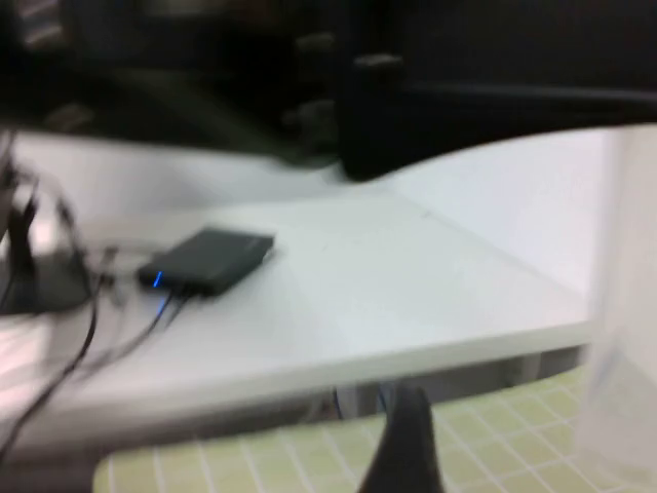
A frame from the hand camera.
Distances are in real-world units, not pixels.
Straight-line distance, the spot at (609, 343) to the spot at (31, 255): 0.807 m.
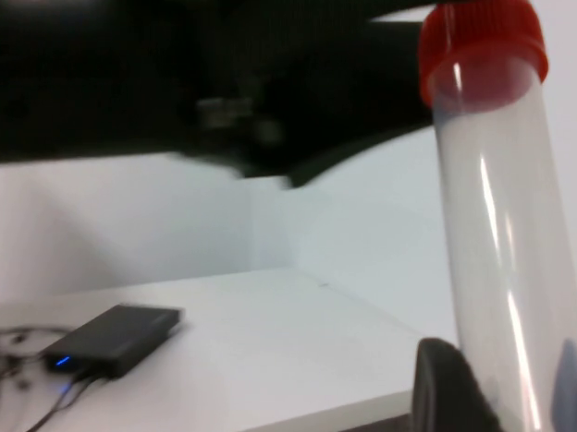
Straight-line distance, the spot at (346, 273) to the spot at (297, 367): 0.361 m.
